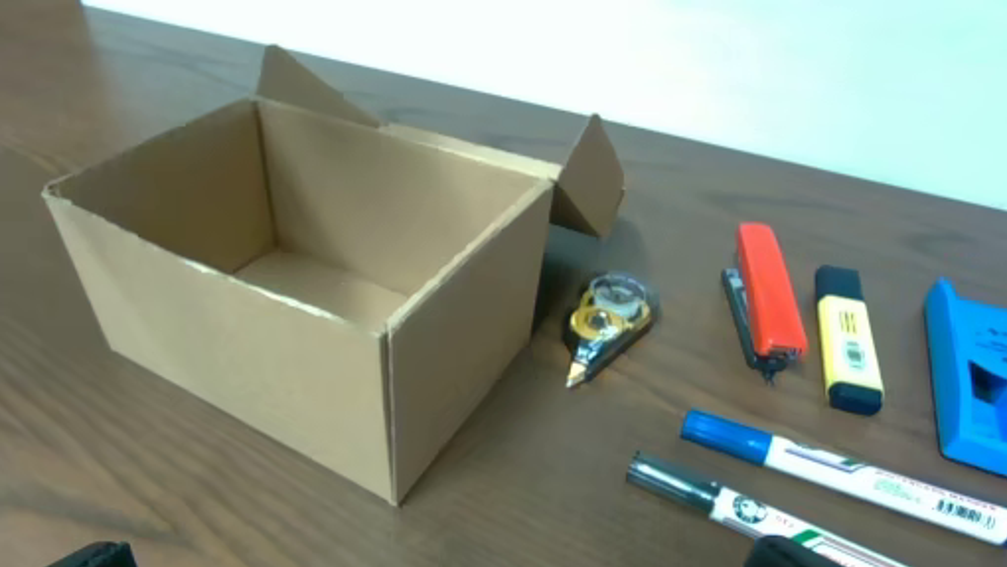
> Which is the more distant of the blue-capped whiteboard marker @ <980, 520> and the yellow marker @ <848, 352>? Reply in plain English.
For the blue-capped whiteboard marker @ <980, 520> versus the yellow marker @ <848, 352>, the deeper object is the yellow marker.
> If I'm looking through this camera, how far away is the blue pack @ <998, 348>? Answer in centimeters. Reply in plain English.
The depth of the blue pack @ <998, 348> is 32.1 cm.
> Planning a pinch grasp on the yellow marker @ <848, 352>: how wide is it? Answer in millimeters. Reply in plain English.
The estimated width of the yellow marker @ <848, 352> is 27 mm.
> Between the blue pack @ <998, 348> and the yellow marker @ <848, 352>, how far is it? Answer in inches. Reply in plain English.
The yellow marker @ <848, 352> and the blue pack @ <998, 348> sit about 2.7 in from each other.
